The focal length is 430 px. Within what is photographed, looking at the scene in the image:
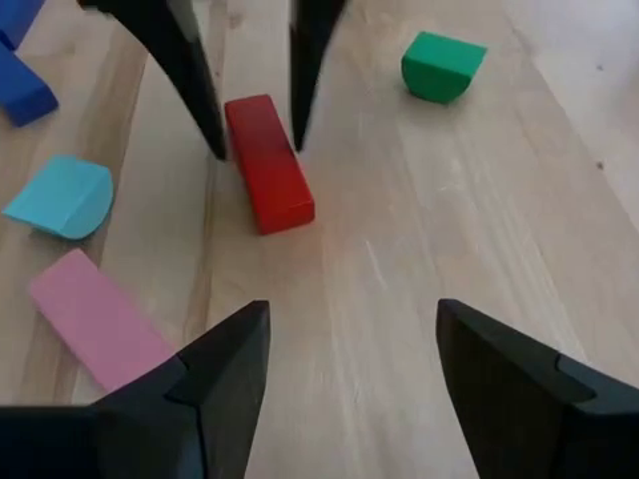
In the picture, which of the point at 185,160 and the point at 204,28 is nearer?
the point at 185,160

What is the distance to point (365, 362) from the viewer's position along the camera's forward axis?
0.513 ft

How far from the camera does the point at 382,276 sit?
0.177 metres

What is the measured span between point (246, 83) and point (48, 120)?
10.9 cm

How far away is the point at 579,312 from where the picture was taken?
169 millimetres

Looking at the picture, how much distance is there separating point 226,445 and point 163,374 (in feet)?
0.057

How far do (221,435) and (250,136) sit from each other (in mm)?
155

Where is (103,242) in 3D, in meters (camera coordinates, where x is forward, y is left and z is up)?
(0.183, 0.094, -0.001)

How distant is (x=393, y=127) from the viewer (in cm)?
22.7

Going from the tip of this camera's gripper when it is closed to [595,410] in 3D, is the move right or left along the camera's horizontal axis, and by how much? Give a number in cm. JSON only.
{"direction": "right", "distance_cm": 2.8}

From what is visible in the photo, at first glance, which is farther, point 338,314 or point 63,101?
point 63,101

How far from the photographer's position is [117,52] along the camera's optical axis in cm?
26.2

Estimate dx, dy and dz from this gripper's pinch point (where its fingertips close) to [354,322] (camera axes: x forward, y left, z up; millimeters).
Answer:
(56, -5, -13)

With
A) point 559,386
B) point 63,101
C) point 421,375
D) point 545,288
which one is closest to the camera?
point 559,386

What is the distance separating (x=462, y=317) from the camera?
0.093 m

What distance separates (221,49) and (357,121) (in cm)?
10.4

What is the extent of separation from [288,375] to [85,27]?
267 millimetres

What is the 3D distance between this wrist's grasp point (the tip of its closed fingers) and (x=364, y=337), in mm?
56

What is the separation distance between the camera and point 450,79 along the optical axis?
0.223 metres

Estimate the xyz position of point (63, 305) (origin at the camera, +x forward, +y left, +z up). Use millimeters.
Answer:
(151, 92, -24)

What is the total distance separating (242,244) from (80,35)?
0.658 ft

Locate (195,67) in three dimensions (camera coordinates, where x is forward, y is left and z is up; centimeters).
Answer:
(16.0, 4.7, 6.5)

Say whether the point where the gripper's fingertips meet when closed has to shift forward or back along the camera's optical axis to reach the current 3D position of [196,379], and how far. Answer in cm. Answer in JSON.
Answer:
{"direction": "back", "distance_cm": 4.4}

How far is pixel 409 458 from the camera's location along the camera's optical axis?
0.139 metres

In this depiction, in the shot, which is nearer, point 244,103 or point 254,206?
point 254,206

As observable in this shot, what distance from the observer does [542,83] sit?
0.250 m

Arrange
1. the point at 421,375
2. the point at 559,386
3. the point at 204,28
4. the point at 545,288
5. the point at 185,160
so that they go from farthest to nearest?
the point at 204,28
the point at 185,160
the point at 545,288
the point at 421,375
the point at 559,386
